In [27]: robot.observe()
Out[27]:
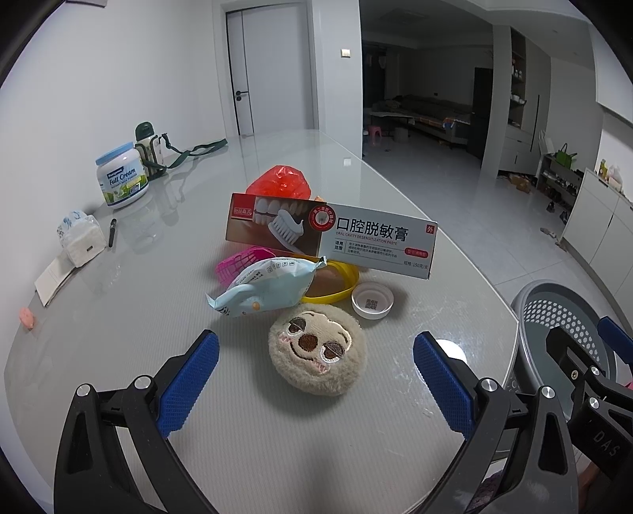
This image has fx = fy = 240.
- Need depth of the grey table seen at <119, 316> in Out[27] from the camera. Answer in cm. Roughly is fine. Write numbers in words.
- twenty-three centimetres
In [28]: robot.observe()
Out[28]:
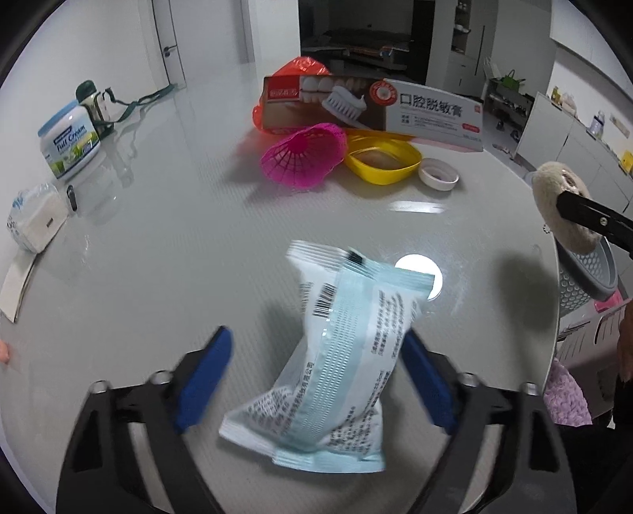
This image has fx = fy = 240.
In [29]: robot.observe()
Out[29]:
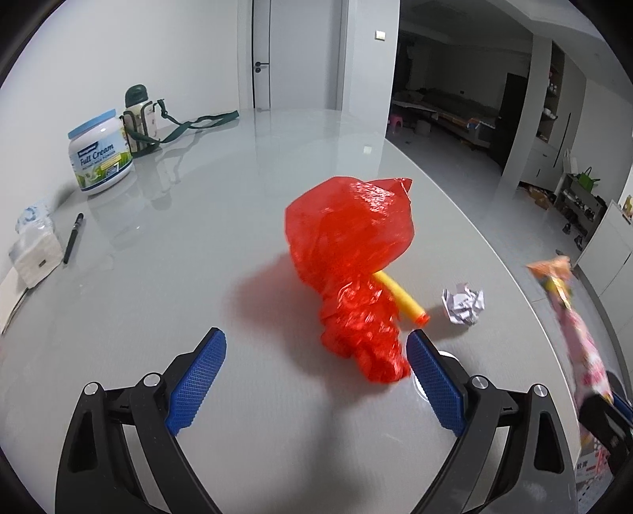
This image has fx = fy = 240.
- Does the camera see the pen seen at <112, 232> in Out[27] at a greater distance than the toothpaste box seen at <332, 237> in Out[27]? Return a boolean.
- true
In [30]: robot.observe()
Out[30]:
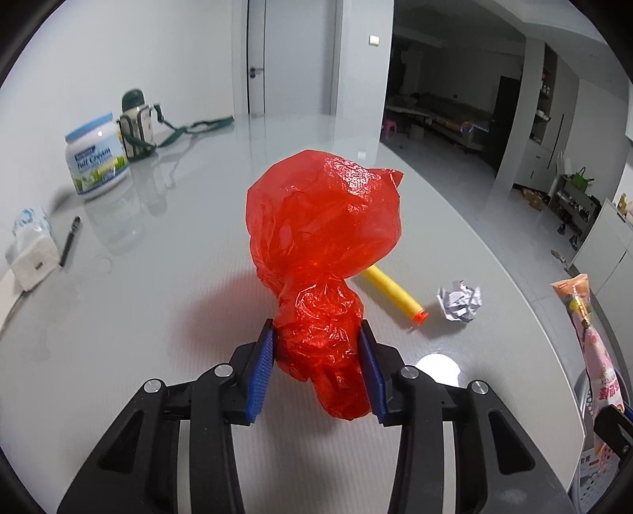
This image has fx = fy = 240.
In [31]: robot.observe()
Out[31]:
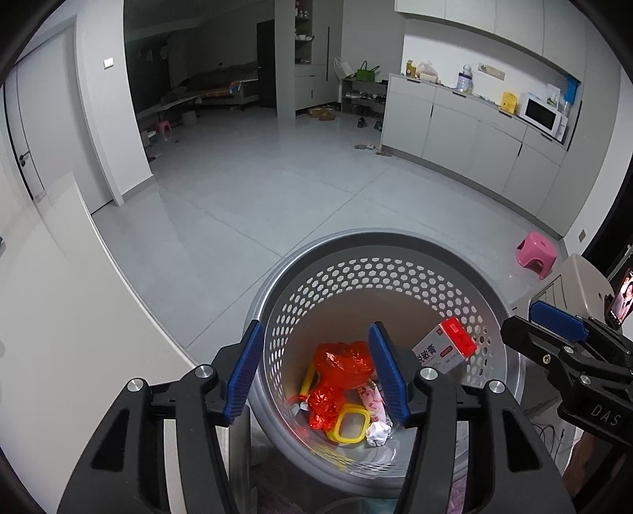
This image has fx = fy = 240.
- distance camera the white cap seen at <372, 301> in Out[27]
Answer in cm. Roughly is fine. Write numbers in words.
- twenty-three centimetres
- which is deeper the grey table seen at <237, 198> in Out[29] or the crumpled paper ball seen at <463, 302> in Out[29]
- the grey table
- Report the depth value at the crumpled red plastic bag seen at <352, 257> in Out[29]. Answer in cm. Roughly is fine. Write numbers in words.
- fourteen centimetres
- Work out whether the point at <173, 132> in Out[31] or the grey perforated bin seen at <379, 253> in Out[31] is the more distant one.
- the point at <173, 132> in Out[31]
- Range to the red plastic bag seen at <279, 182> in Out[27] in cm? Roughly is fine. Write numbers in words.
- twenty-seven centimetres
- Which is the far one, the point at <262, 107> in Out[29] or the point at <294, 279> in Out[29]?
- the point at <262, 107> in Out[29]
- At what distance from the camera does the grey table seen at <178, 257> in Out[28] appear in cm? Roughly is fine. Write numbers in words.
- sixteen centimetres
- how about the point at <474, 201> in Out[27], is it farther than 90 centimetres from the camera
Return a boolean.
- true
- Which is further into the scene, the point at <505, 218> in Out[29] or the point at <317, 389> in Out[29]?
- the point at <505, 218> in Out[29]
